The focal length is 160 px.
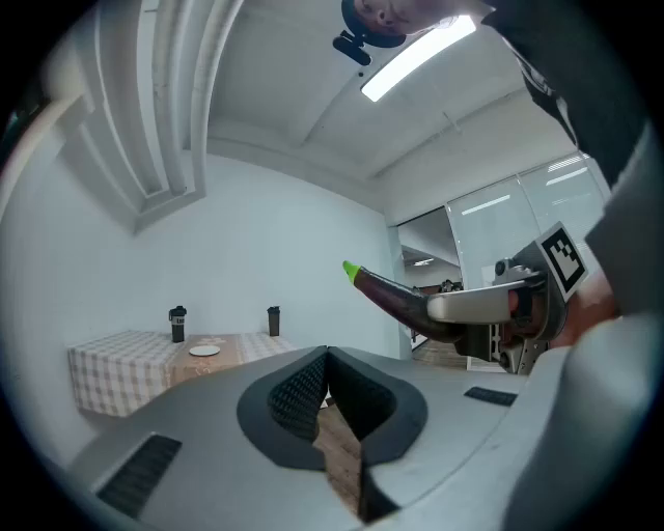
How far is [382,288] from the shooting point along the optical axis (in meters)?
0.15

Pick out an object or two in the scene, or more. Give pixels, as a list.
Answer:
- eggplant [390, 295]

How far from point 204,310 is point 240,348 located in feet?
1.73

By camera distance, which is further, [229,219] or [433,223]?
[433,223]

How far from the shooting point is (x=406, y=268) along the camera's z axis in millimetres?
2850

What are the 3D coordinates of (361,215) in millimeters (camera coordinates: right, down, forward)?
(443, -771, 2380)

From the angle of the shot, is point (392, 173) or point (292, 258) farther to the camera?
point (392, 173)

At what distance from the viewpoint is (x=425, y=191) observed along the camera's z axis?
8.317 ft

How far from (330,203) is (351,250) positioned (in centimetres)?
69.1

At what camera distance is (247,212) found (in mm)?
1328

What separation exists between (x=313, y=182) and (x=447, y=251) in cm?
309.9

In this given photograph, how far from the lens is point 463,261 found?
6.444 feet

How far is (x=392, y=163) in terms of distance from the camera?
9.847 ft

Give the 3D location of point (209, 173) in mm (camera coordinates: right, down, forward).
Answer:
(-1204, -876, 1150)

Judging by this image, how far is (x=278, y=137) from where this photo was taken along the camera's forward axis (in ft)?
6.26

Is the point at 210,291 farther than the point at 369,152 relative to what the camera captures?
No

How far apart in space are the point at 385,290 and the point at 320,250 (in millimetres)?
1609

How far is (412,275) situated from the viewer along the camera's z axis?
2920mm
